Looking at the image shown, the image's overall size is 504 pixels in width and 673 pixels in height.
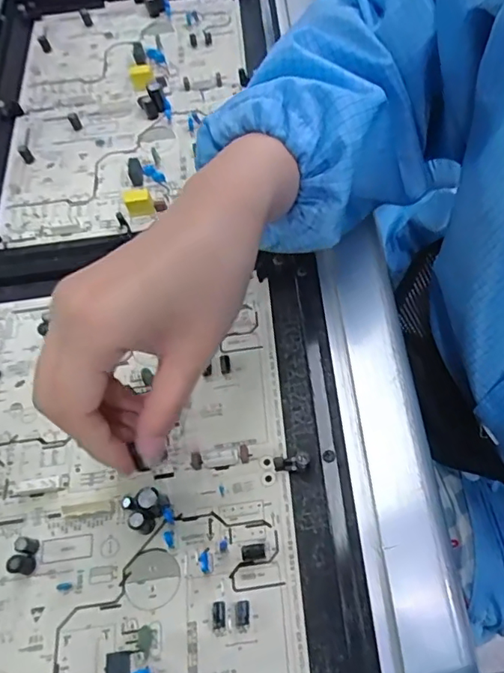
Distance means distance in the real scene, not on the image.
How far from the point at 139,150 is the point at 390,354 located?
27.6 centimetres

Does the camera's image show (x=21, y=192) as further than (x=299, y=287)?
Yes

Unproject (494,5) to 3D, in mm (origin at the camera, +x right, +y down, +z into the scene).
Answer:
(111, -148, 231)

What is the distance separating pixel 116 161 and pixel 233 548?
1.053 ft

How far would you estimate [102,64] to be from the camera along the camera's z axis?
0.515 m

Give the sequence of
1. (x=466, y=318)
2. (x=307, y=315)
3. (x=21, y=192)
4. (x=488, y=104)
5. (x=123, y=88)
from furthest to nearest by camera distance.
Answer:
(x=123, y=88) > (x=21, y=192) > (x=307, y=315) > (x=466, y=318) > (x=488, y=104)

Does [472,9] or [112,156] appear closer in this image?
[472,9]

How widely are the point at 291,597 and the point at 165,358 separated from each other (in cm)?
14.6

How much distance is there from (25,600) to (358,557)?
0.590 feet

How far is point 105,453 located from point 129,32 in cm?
45.4

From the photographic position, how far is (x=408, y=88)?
309 millimetres

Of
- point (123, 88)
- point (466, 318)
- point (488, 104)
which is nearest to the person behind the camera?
point (488, 104)

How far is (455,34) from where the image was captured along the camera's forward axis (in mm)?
266

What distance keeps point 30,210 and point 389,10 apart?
0.968ft

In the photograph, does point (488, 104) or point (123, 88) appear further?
point (123, 88)

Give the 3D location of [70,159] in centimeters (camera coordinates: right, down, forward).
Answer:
(-14.1, -14.0, 46.1)

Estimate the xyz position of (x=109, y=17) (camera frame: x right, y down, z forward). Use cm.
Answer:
(-13.0, -30.6, 55.3)

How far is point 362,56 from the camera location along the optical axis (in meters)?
0.302

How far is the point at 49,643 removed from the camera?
0.281 meters

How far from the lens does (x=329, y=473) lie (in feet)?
0.961

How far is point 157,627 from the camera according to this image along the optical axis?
0.901ft

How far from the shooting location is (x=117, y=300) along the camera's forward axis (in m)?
0.216

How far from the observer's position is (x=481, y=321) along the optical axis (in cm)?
29.4
